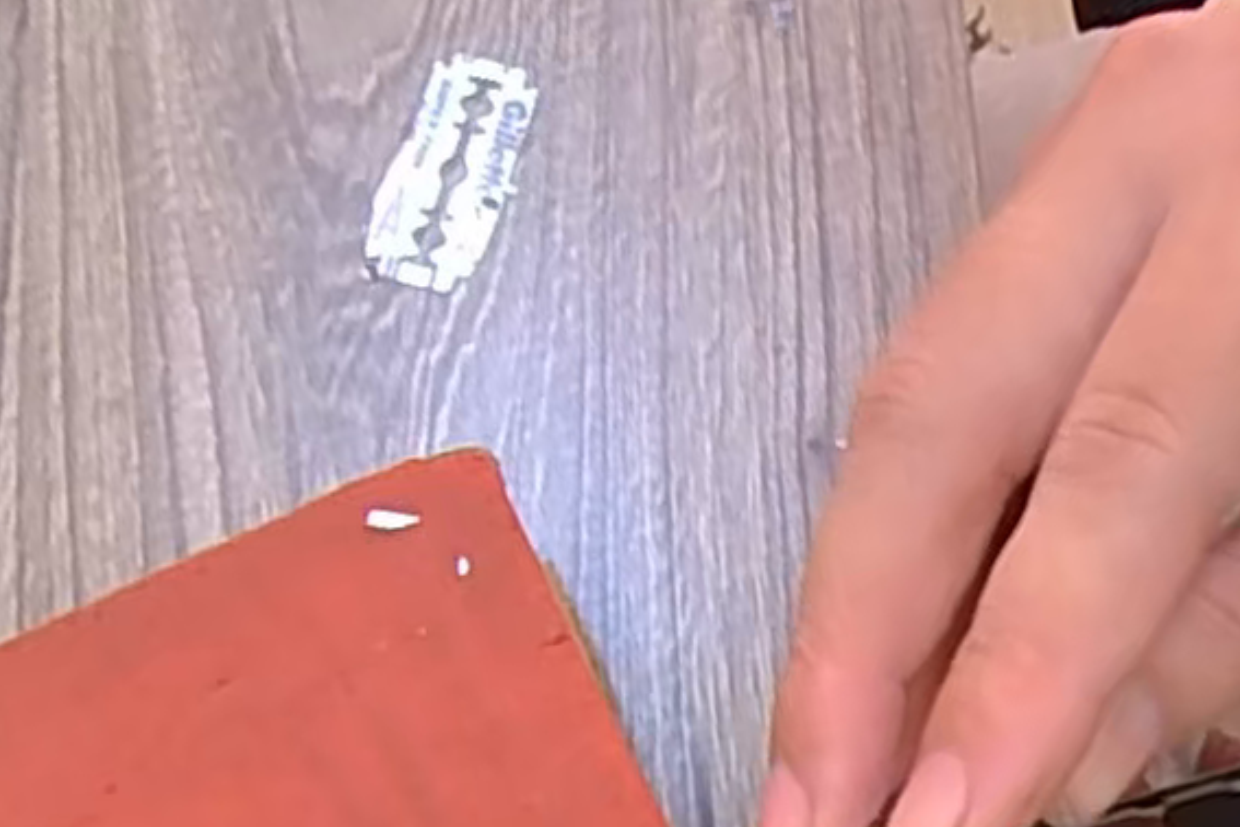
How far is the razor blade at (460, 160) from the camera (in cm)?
26.3
